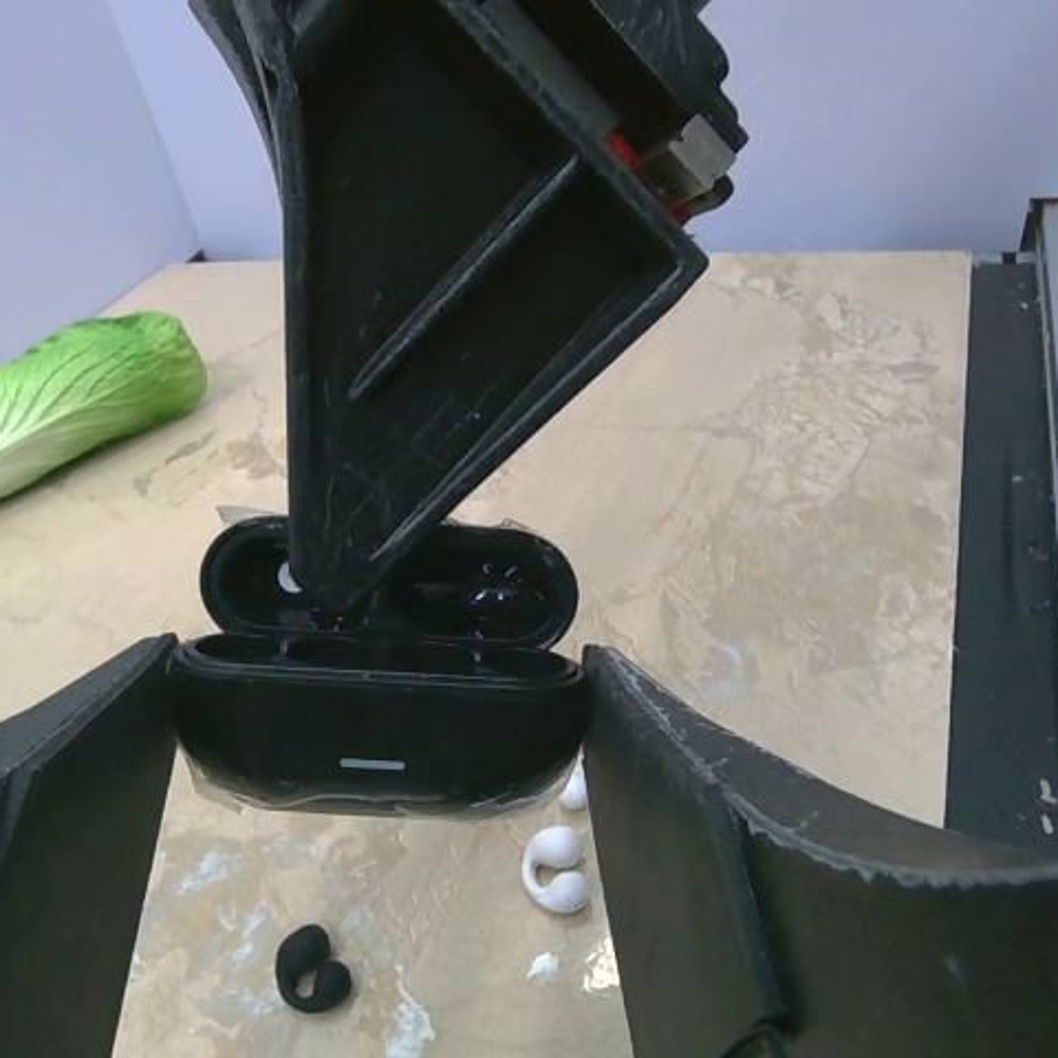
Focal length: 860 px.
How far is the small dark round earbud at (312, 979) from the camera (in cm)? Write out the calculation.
Actual size ≈ 2.5 cm
Edge pixels: (288, 938), (329, 1008)
Size in pixels = √((329 − 288)² + (1008 − 938)²) = 81 px
Depth = focal length × actual size / size in pixels = 860 × 2.5 / 81 = 26.5 cm
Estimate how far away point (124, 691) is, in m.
0.122
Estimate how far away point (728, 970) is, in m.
0.081
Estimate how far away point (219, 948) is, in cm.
29.9
